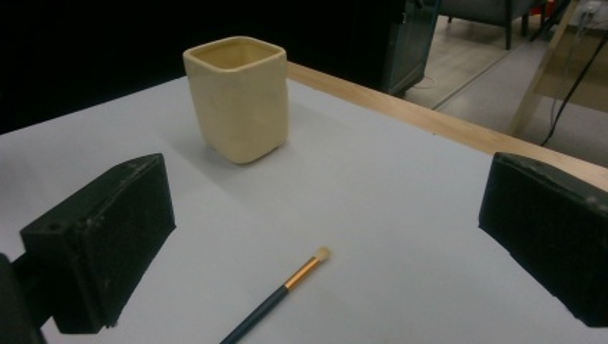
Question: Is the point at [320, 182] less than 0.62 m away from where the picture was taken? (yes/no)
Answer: Yes.

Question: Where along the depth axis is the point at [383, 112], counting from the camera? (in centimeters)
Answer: About 48 cm.

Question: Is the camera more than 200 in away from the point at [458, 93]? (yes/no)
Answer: No.

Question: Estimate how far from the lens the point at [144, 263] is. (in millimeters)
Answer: About 74 mm.

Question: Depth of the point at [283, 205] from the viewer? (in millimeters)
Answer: About 300 mm.

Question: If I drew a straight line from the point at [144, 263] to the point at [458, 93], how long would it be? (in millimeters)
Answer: About 2382 mm.

